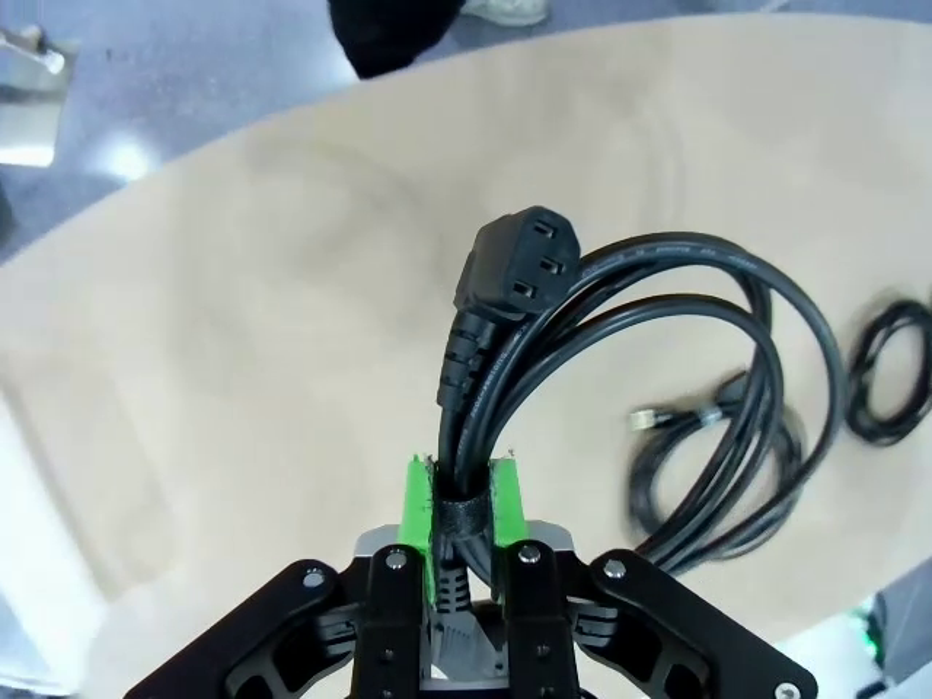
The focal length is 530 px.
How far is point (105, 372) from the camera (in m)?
0.351
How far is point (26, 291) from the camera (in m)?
0.331
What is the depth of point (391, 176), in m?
0.324
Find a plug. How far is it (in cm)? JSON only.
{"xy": [522, 262], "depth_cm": 12.4}
